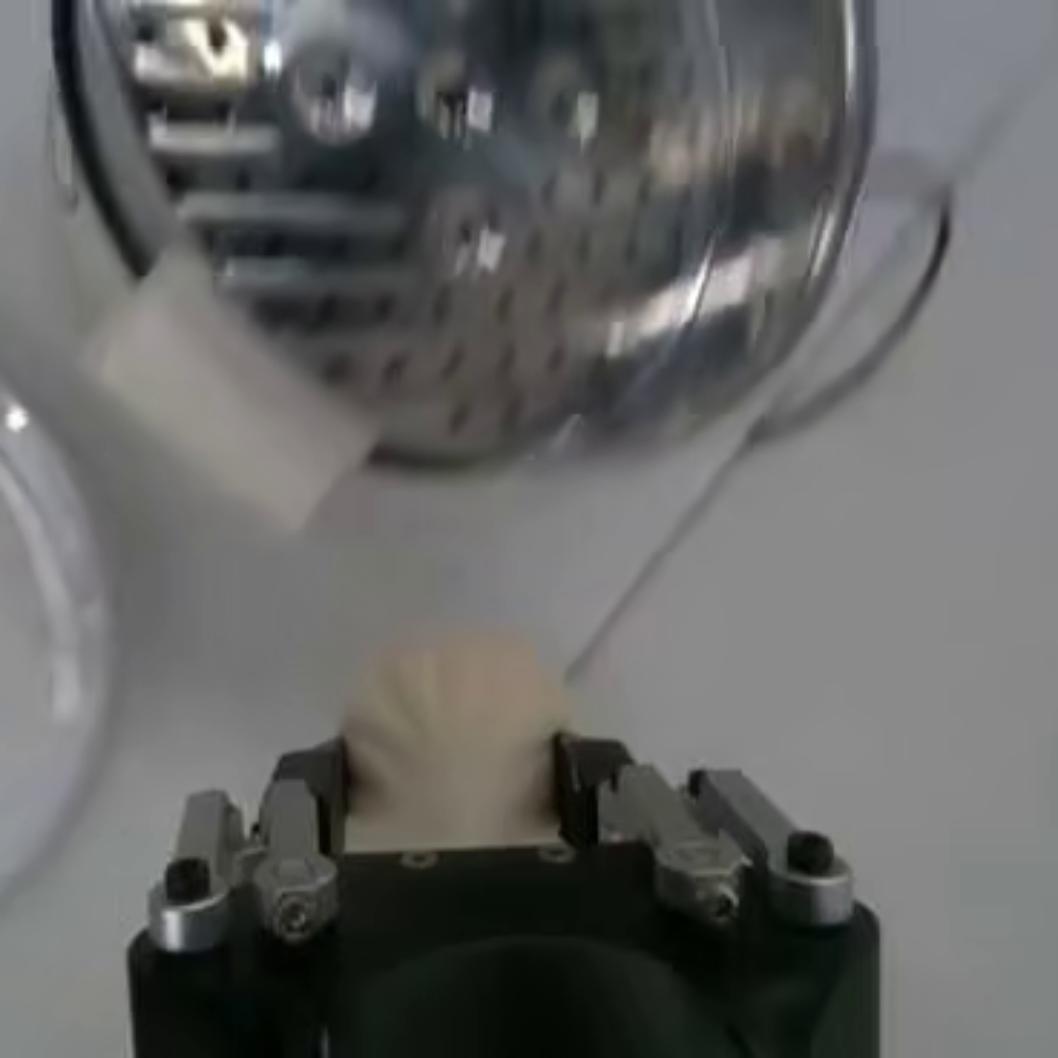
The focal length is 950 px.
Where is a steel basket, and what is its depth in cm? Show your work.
Pixel: (484, 199)
Edge pixels: (113, 234), (843, 234)
Size in pixels = 843 - 113 = 730 px
Physical size ≈ 28.0 cm
Distance = focal length · physical size / size in pixels = 950 · 28.0 / 730 = 36.4 cm
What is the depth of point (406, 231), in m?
0.365
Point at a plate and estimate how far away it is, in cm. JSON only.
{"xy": [41, 622], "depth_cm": 45.2}
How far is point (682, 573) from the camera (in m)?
0.628
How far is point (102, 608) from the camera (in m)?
0.459
